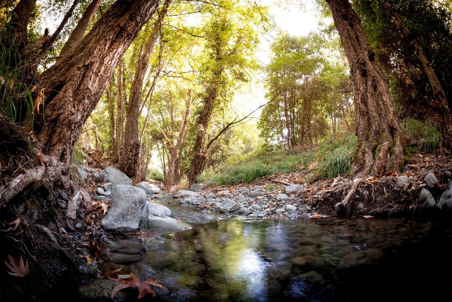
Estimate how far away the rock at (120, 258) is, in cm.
215.6
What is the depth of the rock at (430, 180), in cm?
382.2
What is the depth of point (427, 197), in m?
3.713
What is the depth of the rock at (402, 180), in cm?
403.5
